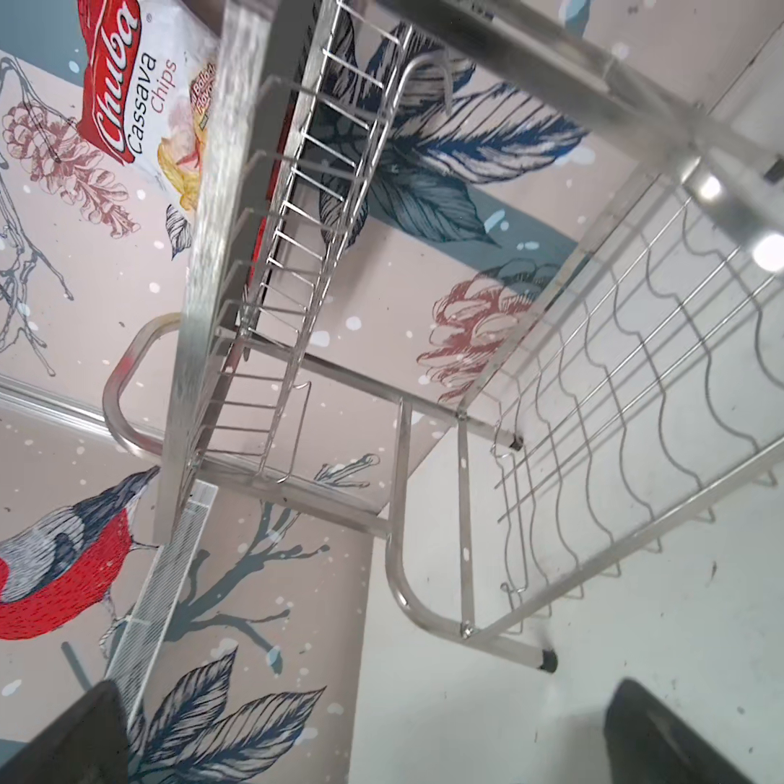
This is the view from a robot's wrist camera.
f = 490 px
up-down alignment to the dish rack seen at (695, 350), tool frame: down by 1.2 in
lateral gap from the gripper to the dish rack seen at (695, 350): right by 9.9 in
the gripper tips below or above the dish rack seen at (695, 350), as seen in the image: below
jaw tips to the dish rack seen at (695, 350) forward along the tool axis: 11.4 in
